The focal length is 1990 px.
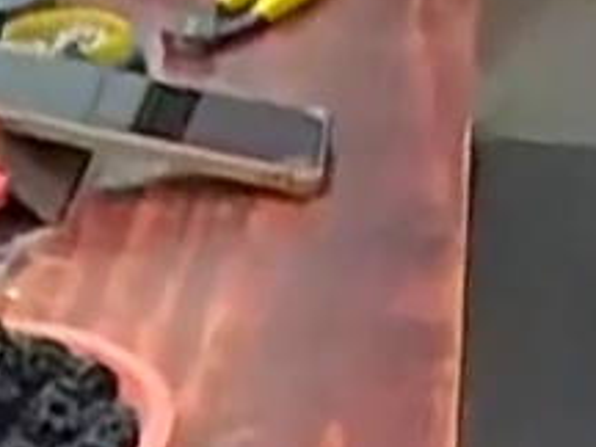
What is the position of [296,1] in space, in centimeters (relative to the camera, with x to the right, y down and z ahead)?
(-0.1, -11.4, 103.0)

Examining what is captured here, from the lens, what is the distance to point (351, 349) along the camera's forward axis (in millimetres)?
689

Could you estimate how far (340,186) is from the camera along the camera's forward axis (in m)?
0.834

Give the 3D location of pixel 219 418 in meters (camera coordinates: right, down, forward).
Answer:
(-0.027, 0.067, 0.682)

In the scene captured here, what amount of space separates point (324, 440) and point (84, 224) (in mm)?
206

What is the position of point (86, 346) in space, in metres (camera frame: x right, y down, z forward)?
(-0.073, 0.042, 0.687)

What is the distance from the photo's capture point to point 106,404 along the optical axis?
0.648 meters

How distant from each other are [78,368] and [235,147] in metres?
0.205

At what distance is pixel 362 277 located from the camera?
29.34 inches

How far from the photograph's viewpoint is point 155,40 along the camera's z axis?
102.9 centimetres

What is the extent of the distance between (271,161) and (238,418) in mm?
191

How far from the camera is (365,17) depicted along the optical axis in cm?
101.3

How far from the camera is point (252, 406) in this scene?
677 millimetres

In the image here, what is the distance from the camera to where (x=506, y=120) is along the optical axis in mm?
2726

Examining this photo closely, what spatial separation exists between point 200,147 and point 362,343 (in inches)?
6.58

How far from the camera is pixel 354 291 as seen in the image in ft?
2.421

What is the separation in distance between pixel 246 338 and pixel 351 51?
26.3cm

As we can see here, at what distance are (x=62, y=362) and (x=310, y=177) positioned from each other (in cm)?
20.1
